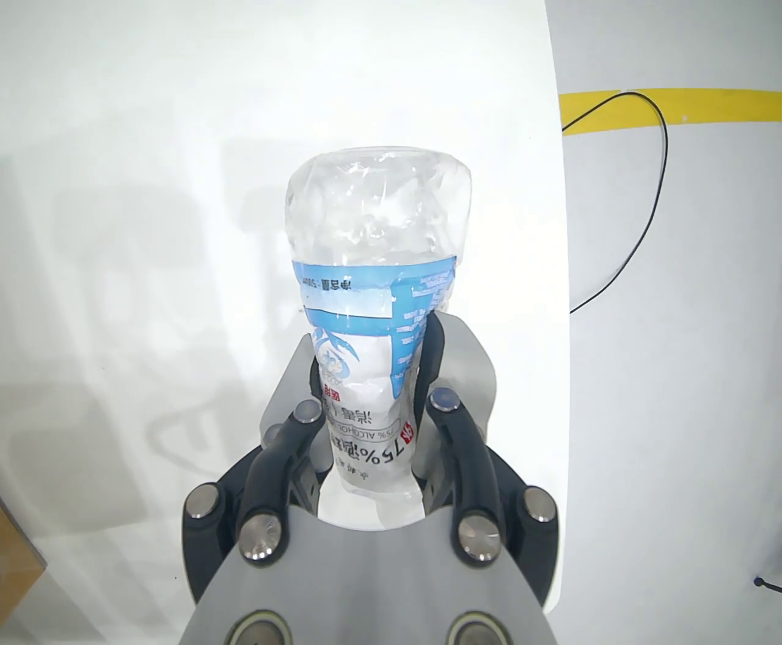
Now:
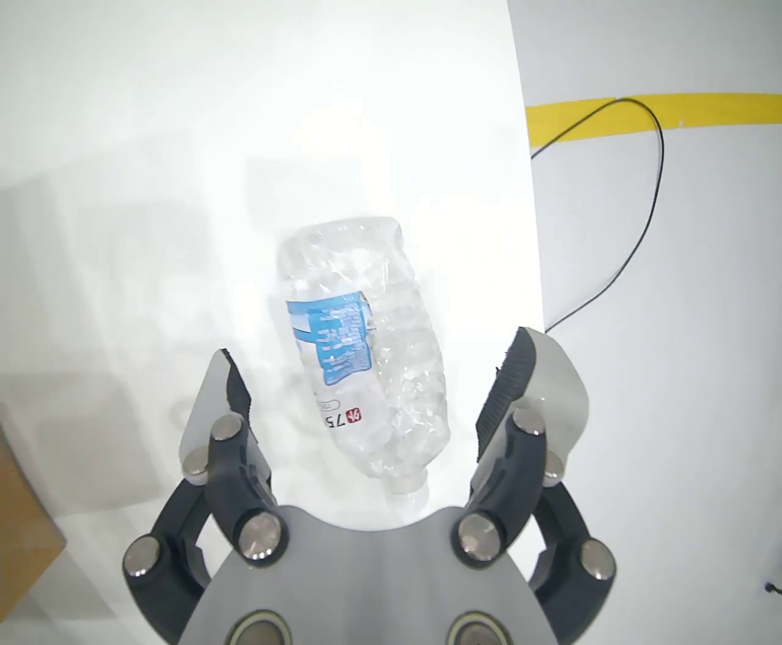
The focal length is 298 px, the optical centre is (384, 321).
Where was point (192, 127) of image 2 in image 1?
[176, 99]
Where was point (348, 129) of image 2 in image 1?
[360, 104]
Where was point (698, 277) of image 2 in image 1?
[699, 275]
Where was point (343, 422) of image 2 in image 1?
moved
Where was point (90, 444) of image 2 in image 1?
[66, 462]
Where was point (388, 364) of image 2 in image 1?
moved
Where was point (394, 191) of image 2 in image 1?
hidden
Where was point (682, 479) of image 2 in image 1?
[677, 475]
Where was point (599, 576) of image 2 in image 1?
on the gripper
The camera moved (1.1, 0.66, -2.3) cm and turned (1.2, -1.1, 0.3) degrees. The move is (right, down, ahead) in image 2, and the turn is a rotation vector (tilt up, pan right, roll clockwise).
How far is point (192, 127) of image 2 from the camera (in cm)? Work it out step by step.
Match in image 1: (176, 99)
Lens distortion: too large to triangulate
Depth ≈ 15.9 cm
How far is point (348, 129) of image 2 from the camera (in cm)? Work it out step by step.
Match in image 1: (360, 104)
Lens distortion: too large to triangulate
Depth ≈ 16.7 cm
